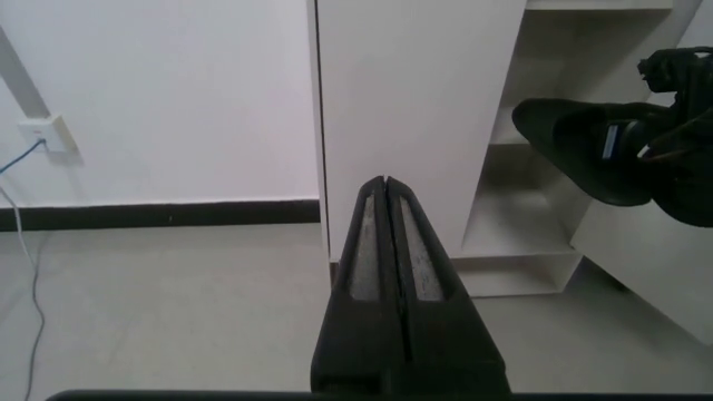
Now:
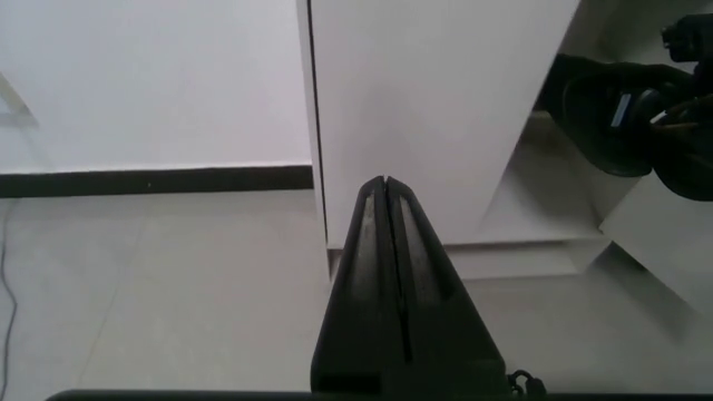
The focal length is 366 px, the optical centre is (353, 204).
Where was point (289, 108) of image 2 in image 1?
[297, 148]
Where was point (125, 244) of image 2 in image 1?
[146, 269]
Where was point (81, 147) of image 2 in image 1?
[116, 183]
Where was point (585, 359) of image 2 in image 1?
[569, 367]
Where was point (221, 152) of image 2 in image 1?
[236, 186]
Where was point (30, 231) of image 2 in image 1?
[61, 258]
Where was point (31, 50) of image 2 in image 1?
[90, 101]
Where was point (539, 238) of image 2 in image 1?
[516, 254]
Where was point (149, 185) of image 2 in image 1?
[171, 217]
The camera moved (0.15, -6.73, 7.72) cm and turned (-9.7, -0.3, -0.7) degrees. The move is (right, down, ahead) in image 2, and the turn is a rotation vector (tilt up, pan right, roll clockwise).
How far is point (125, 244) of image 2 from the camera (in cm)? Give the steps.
Same point in image 1: (146, 269)
Lens distortion: small
With the camera's turn undone = (146, 269) rotated by (9.7, 0.3, 0.7) degrees = (151, 204)
Parallax in y = 204 - 244 = -40 px
Pixels from centre = 204 - 204 = 0 px
Depth = (focal length · move down - pixels from centre · move ahead) / parallax = (366 · (-6.73) - 0 · 7.72) / (-40) = (-2463.18 - 0) / (-40) = -2463.18 / (-40) = 61.6 cm
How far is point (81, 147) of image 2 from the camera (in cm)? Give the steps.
Same point in image 1: (116, 183)
Lens distortion: small
With the camera's turn undone = (116, 183) rotated by (9.7, 0.3, 0.7) degrees = (113, 117)
Parallax in x = 113 - 81 = 32 px
Pixels from centre = 113 - 353 = -240 px
Depth = (focal length · move right - pixels from centre · move ahead) / parallax = (366 · 0.15 - (-240) · 7.72) / 32 = (54.9 - (-1852.8)) / 32 = 1907.7 / 32 = 59.6 cm
